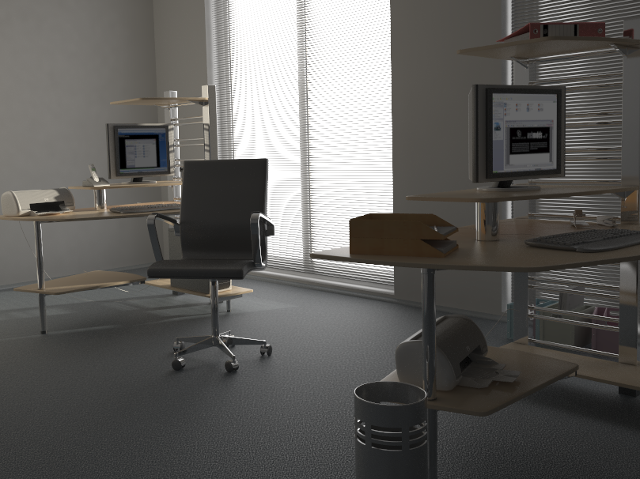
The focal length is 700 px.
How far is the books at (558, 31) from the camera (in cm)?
288.3
